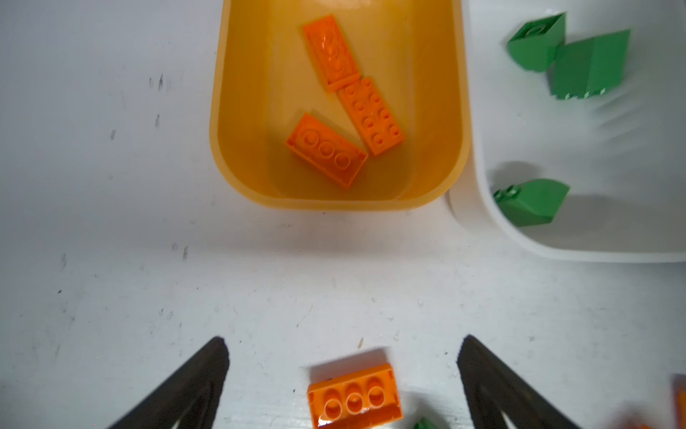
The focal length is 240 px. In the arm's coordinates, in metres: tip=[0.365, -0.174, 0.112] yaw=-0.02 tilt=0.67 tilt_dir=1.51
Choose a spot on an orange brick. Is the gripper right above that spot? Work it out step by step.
Orange brick: pixel (356, 401)
Where the gripper would land: (334, 304)
Error right in the image ≈ 0.016 m
Error up in the image ≈ -0.063 m
Image right, in the arm's axes = (cos(yaw), sin(yaw)) = (cos(-0.02), sin(-0.02)) = (1.000, -0.020)
Image up, in the arm's axes = (-sin(yaw), cos(yaw)) = (0.020, 1.000)
Move = error right × image right + error up × image up = 0.016 × (1.000, -0.020) + (-0.063) × (0.020, 1.000) = (0.015, -0.063) m
New position = tip + move = (0.365, -0.174) + (0.015, -0.063) = (0.380, -0.237) m
Length of the move = √(0.015² + (-0.063)²) = 0.065 m
Lined up (within 0.02 m)? 0.065 ≥ 0.02, so no
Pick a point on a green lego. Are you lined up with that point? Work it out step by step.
Green lego: pixel (530, 203)
Where the gripper would land: (334, 304)
Error right in the image ≈ 0.143 m
Error up in the image ≈ 0.071 m
Image right, in the arm's axes = (cos(yaw), sin(yaw)) = (cos(-0.02), sin(-0.02)) = (1.000, -0.020)
Image up, in the arm's axes = (-sin(yaw), cos(yaw)) = (0.020, 1.000)
Move = error right × image right + error up × image up = 0.143 × (1.000, -0.020) + 0.071 × (0.020, 1.000) = (0.144, 0.068) m
New position = tip + move = (0.365, -0.174) + (0.144, 0.068) = (0.509, -0.106) m
Length of the move = √(0.144² + 0.068²) = 0.159 m
Lined up (within 0.02 m)? 0.159 ≥ 0.02, so no
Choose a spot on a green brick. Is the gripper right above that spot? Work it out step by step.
Green brick: pixel (589, 63)
Where the gripper would land: (334, 304)
Error right in the image ≈ 0.203 m
Error up in the image ≈ 0.177 m
Image right, in the arm's axes = (cos(yaw), sin(yaw)) = (cos(-0.02), sin(-0.02)) = (1.000, -0.020)
Image up, in the arm's axes = (-sin(yaw), cos(yaw)) = (0.020, 1.000)
Move = error right × image right + error up × image up = 0.203 × (1.000, -0.020) + 0.177 × (0.020, 1.000) = (0.207, 0.173) m
New position = tip + move = (0.365, -0.174) + (0.207, 0.173) = (0.572, -0.001) m
Length of the move = √(0.207² + 0.173²) = 0.270 m
Lined up (within 0.02 m)? 0.270 ≥ 0.02, so no
